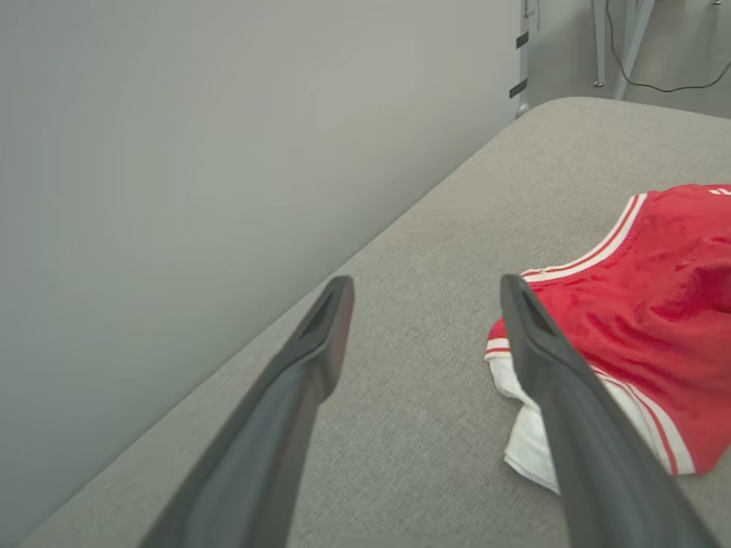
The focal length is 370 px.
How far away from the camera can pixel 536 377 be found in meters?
0.079

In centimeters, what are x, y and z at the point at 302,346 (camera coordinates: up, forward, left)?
(-1.5, 8.0, 1.3)

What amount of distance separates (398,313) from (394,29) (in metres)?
0.421

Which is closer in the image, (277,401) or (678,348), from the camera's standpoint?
(277,401)

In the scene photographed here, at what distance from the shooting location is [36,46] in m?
0.328

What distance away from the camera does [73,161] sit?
1.270 feet

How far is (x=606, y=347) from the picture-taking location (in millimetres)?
234

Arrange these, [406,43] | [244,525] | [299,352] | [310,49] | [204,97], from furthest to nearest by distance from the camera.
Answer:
[406,43]
[310,49]
[204,97]
[299,352]
[244,525]

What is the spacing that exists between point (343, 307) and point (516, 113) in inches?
32.97

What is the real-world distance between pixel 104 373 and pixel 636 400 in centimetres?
57.9

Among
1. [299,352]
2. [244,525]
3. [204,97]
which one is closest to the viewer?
[244,525]

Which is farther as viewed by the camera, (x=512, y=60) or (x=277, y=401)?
(x=512, y=60)

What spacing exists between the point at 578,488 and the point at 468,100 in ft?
2.384

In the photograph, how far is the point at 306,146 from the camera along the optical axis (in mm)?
524

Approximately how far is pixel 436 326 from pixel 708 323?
0.193 metres

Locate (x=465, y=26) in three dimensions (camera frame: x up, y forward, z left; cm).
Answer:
(41.0, 57.9, -16.4)

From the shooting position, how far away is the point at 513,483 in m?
0.226

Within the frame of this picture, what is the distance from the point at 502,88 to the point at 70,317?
2.569 ft

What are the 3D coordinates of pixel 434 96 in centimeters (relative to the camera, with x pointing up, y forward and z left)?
(30.4, 61.3, -11.7)

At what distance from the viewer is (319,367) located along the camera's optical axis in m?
0.079

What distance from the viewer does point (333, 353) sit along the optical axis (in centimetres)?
8.6

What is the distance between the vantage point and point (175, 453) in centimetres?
32.3
